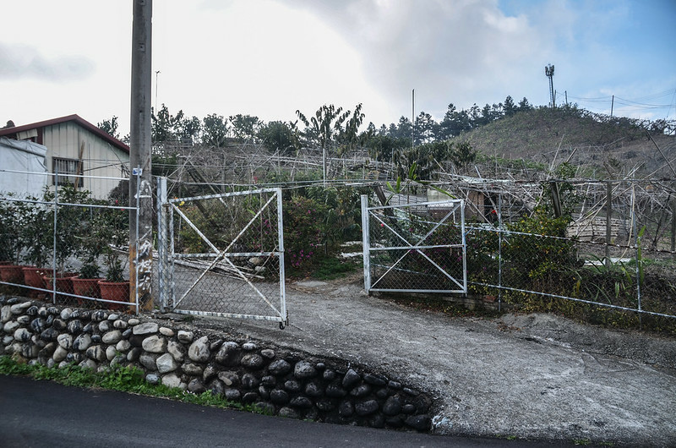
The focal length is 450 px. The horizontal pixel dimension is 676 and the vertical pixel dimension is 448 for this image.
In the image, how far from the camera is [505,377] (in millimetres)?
4871

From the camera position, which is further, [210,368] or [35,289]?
[35,289]

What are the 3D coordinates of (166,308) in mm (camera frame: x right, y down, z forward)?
(-2307, 1128, 6027)

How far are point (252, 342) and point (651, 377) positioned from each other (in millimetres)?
4492

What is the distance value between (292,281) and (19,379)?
5.32 metres

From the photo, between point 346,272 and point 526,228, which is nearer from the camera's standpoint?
point 526,228

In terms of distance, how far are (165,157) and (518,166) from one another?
1958cm

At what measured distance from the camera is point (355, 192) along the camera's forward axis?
12469 millimetres

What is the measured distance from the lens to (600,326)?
627 cm

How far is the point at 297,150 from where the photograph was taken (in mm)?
18125

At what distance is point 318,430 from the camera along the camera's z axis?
412 cm

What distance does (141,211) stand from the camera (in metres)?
5.98

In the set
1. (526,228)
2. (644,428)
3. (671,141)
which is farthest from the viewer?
(671,141)

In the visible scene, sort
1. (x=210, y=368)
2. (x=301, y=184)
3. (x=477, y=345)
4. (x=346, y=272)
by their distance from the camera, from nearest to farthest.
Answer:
1. (x=210, y=368)
2. (x=477, y=345)
3. (x=346, y=272)
4. (x=301, y=184)

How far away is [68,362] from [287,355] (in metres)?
3.13

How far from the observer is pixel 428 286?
809cm

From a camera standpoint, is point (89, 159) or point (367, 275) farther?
point (89, 159)

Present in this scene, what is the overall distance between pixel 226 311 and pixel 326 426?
3.08 m

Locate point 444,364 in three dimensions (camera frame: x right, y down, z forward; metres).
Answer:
(1.21, 1.60, 5.11)

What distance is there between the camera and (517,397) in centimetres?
441

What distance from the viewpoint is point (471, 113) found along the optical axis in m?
54.3

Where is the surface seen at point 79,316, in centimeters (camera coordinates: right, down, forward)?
(-342, 122, 593)

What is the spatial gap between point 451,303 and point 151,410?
5043 mm
